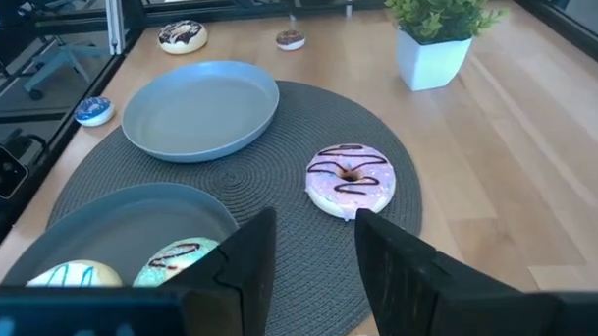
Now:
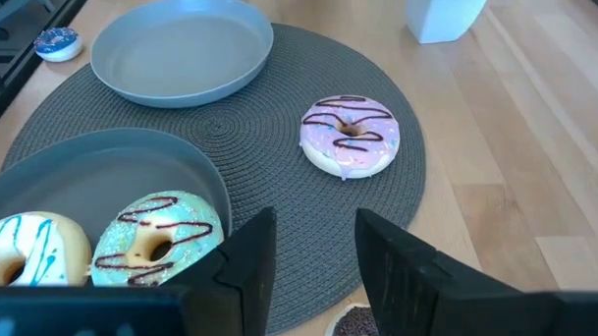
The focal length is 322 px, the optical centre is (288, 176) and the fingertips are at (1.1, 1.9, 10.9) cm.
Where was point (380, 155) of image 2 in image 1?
[377, 197]
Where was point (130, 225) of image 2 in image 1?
[159, 269]
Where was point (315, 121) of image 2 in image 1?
[318, 169]
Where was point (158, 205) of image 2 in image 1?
[183, 251]
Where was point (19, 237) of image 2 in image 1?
[66, 283]
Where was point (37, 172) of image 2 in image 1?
[79, 225]
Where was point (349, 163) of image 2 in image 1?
[350, 206]
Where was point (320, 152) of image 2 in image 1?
[323, 197]
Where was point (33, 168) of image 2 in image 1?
[75, 222]
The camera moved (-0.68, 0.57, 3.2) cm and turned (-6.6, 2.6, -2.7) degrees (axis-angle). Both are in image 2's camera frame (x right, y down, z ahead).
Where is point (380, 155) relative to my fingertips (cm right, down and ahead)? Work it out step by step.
In image 1: (377, 197)
Lens distortion: small
Corrected for the turn = (377, 197) rotated by (6.6, -2.6, 2.7) degrees = (361, 164)
Parallax in x = 361 - 380 = -19 px
Pixels from centre = 361 - 288 = 73 px
Depth = (focal length * move right - pixels from centre * move ahead) / parallax = (322 * (-0.68) - 73 * 3.2) / (-19) = (-218.96 - 233.6) / (-19) = -452.56 / (-19) = 23.8 cm
Right of the camera = (x - centre x) * depth / focal length = (380 - 288) * 23.8 / 322 = 6.8 cm
Down from the camera = (y - centre y) * depth / focal length = (155 - 176) * 23.8 / 322 = -1.6 cm
From the fingertips = (right, down, depth) - fingertips = (6.8, -1.6, 23.8) - (1.1, 1.9, 10.9) = (5.7, -3.5, 12.9) cm
Between the fingers? no
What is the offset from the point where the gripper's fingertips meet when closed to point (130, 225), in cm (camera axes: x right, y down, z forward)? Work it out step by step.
In image 1: (159, 269)
Lens distortion: small
Corrected for the turn = (159, 269) rotated by (6.6, -2.6, 2.7) degrees = (142, 225)
Parallax in x = 142 - 130 = 12 px
Pixels from centre = 142 - 288 = -146 px
Depth = (focal length * move right - pixels from centre * move ahead) / parallax = (322 * (-0.68) - (-146) * 3.2) / 12 = (-218.96 - (-467.2)) / 12 = 248.24 / 12 = 20.7 cm
Right of the camera = (x - centre x) * depth / focal length = (130 - 288) * 20.7 / 322 = -10.2 cm
Down from the camera = (y - centre y) * depth / focal length = (225 - 176) * 20.7 / 322 = 3.1 cm
From the fingertips = (right, down, depth) - fingertips = (-10.2, 3.1, 20.7) - (1.1, 1.9, 10.9) = (-11.3, 1.2, 9.8) cm
Between the fingers? no
